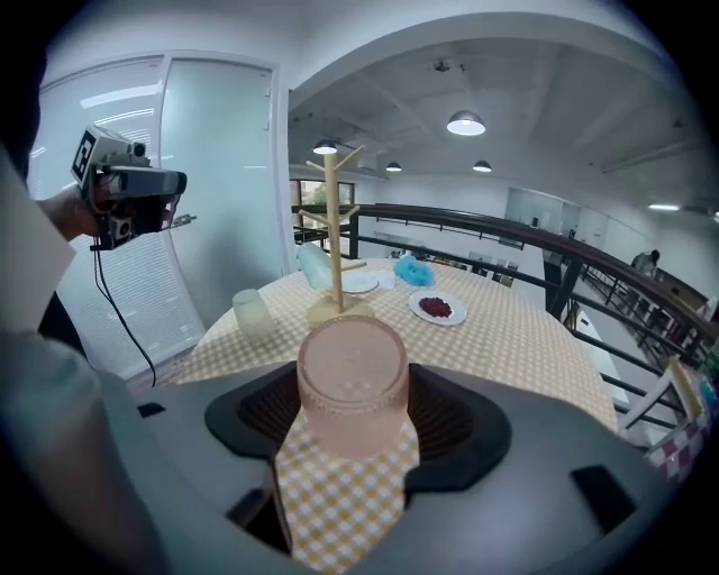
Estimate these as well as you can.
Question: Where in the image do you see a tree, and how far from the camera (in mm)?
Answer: <334, 240>, 322 millimetres

